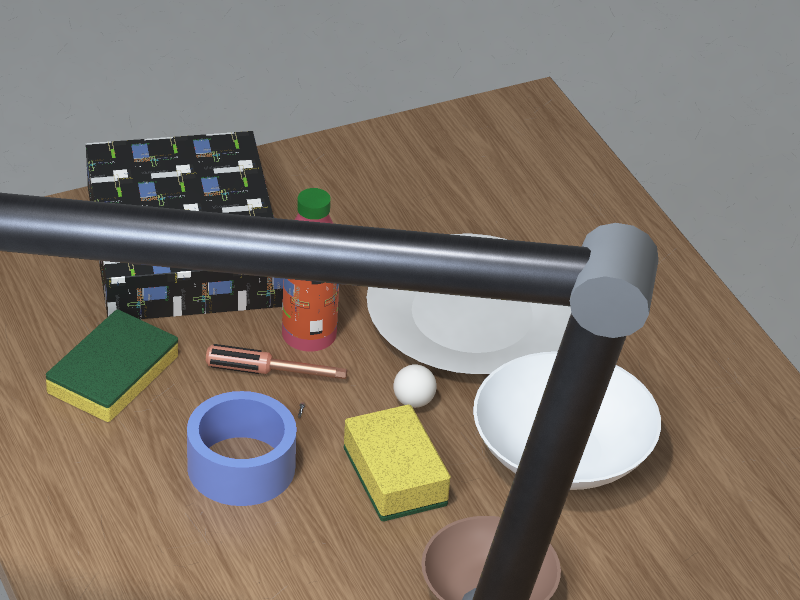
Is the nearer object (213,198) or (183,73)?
(213,198)

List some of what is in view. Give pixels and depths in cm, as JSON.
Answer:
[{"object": "ball", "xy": [415, 386], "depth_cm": 217.0}]

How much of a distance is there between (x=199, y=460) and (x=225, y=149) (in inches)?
16.75

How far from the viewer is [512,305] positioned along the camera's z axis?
2.307 meters

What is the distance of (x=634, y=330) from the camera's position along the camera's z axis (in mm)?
1566

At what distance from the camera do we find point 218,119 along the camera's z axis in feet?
13.046

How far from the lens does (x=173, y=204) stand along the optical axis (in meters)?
2.315

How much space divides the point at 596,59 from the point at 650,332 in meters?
1.928

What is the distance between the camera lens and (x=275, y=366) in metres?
2.211

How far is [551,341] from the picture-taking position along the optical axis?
2255mm

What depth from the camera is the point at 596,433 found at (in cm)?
217.8

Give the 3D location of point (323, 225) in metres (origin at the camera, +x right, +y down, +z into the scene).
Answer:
(-0.052, -0.050, 1.604)

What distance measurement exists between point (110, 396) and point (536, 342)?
0.409 m

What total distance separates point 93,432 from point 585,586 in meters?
0.469

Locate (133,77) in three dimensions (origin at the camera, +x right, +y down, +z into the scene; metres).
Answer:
(-0.455, -0.380, 4.053)

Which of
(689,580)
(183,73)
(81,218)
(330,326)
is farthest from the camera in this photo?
(183,73)

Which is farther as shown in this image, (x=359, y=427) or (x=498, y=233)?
(x=498, y=233)

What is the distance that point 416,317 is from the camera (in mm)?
2286
